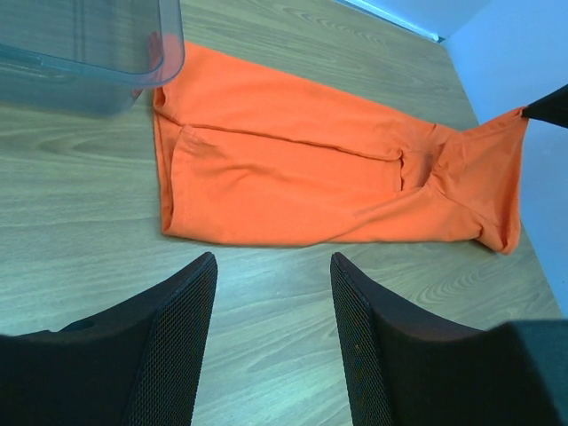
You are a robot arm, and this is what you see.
From the fingertips, the distance to the fabric at pixel (275, 157) comes to 262 mm.
